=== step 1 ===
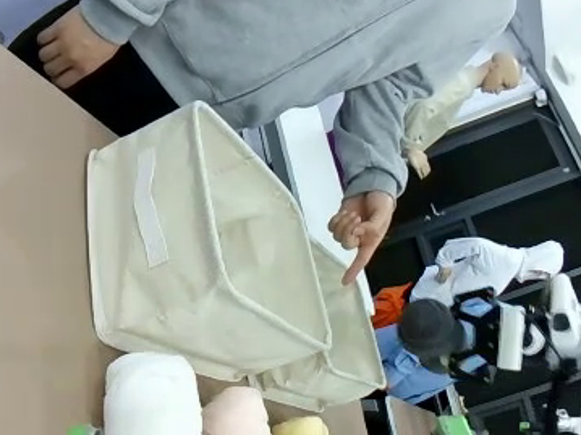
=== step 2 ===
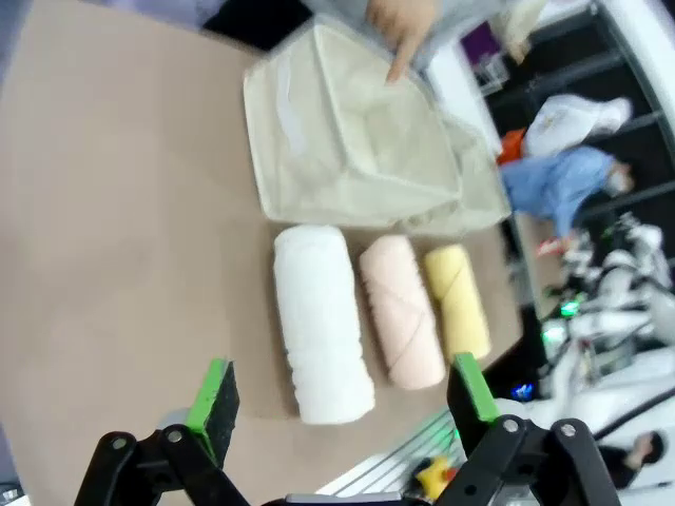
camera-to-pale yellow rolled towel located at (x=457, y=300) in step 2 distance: 63.9 cm.
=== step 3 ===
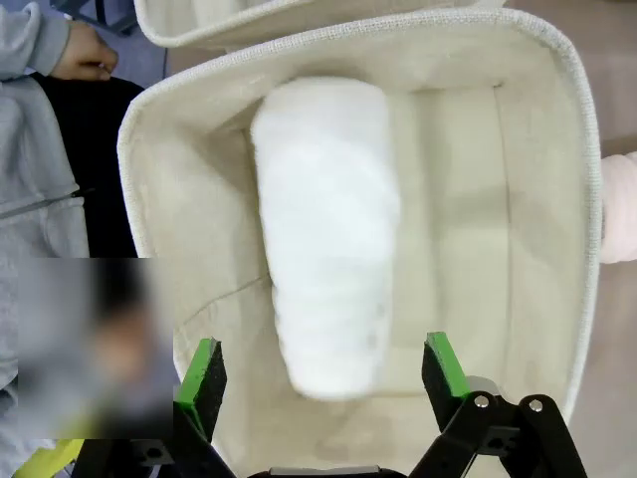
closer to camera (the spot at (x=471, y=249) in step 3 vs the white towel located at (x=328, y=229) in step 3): The white towel located at (x=328, y=229) in step 3.
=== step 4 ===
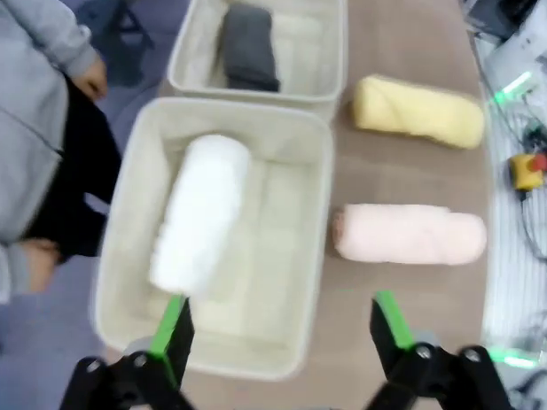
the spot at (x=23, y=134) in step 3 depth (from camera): 28.2 cm.
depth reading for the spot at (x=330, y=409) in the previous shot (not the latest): 31.2 cm.
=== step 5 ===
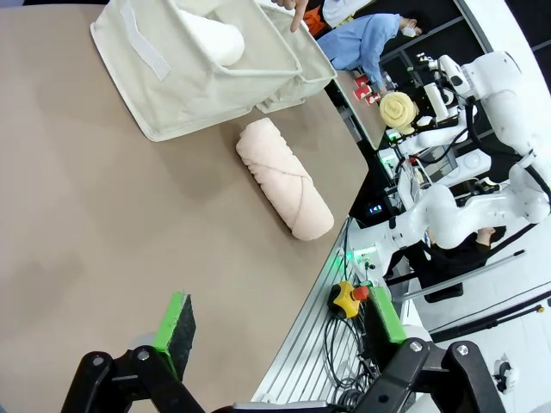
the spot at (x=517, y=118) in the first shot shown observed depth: 462.3 cm.
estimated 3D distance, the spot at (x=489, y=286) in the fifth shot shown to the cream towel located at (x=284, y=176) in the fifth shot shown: 267.8 cm.
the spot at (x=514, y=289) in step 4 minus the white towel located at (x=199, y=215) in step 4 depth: 20.3 cm.
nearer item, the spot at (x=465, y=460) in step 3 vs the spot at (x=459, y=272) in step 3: The spot at (x=465, y=460) in step 3.
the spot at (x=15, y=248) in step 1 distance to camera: 44.3 cm.
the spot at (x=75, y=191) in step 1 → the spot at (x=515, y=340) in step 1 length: 52.1 cm.
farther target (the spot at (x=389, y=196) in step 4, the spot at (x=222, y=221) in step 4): The spot at (x=389, y=196) in step 4.
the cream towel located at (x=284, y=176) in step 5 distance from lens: 48.6 cm.
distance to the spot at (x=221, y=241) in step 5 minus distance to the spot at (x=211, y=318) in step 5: 6.2 cm.
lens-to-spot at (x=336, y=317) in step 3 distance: 22.8 cm.
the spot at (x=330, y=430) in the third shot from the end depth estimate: 28.7 cm.
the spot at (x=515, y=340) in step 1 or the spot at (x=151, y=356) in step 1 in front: The spot at (x=151, y=356) in step 1.
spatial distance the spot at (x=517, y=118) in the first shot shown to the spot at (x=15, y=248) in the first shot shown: 476.2 cm.
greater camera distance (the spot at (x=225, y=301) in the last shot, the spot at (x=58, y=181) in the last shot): The spot at (x=225, y=301) in the last shot.
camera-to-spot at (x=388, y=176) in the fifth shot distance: 192.9 cm.
